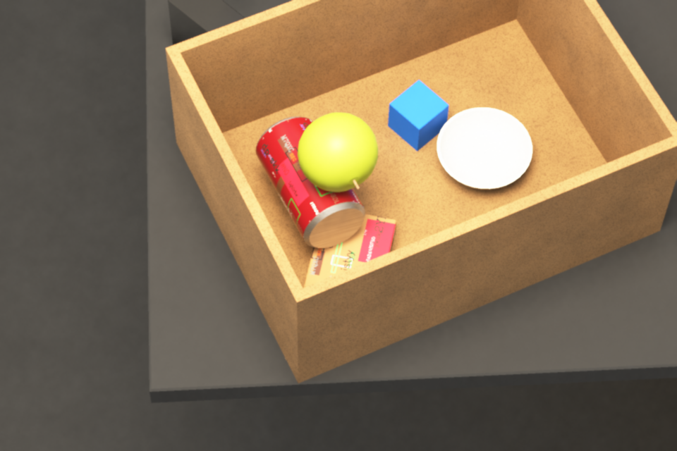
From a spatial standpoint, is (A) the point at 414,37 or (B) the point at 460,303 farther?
(A) the point at 414,37

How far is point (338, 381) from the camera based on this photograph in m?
1.85

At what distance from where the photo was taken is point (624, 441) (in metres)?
2.69

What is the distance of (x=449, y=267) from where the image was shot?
1.78 m

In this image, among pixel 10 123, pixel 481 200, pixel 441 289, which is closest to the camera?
pixel 441 289

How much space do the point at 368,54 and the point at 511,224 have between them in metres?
0.31

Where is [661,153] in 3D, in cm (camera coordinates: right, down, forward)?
(29.9, -6.7, 178.3)

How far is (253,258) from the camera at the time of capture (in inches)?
71.56

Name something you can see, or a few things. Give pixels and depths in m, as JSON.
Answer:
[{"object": "bowl", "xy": [484, 148], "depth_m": 1.973}]

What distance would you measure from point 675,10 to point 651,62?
0.244ft

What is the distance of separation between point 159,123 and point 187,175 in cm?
7.0

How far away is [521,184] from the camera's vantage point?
6.419 ft

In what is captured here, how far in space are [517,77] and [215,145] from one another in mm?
394

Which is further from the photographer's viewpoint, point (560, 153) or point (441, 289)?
point (560, 153)

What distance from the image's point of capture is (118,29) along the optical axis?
3031 mm

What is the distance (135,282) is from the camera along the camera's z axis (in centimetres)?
280.9

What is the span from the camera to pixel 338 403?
106.99 inches

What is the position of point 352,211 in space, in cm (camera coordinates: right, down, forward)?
(1.4, -1.4, 184.7)
